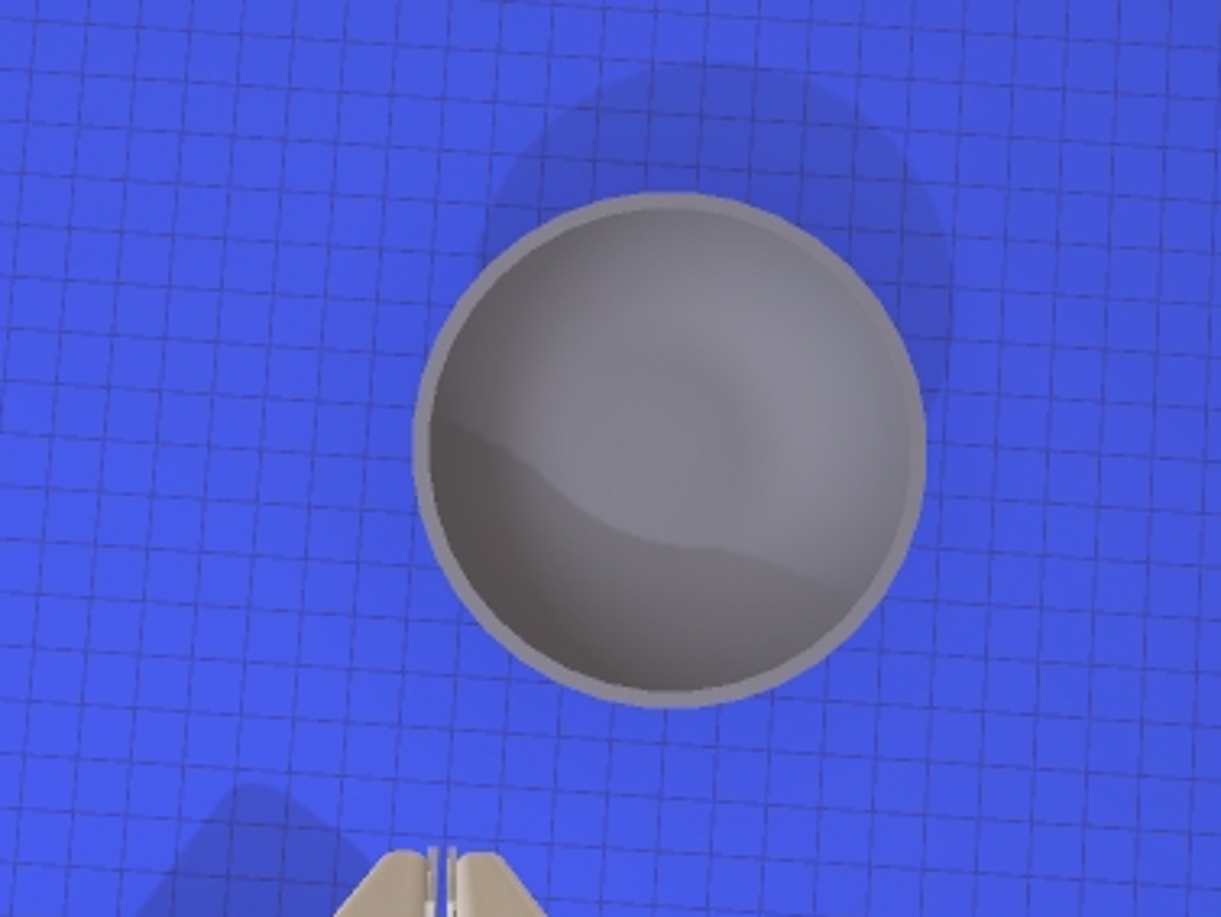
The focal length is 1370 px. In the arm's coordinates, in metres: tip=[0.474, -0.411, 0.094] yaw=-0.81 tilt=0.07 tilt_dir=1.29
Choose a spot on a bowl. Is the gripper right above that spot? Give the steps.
Bowl: pixel (668, 448)
Spot straight below the gripper: (470, 670)
Offset right in the picture ≈ 0.038 m
Offset up in the picture ≈ 0.046 m
Picture right, in the arm's axes = (cos(yaw), sin(yaw)) = (cos(-0.81), sin(-0.81)) = (0.689, -0.724)
Picture up, in the arm's axes = (-sin(yaw), cos(yaw)) = (0.724, 0.689)
Move = offset right × picture right + offset up × picture up = 0.038 × (0.689, -0.724) + 0.046 × (0.724, 0.689) = (0.059, 0.004) m
Goal = tip + move = (0.474, -0.411) + (0.059, 0.004) = (0.533, -0.407) m
Distance to move = √(0.059² + 0.004²) = 0.059 m
Lined up (within 0.02 m)? 0.059 ≥ 0.02, so no
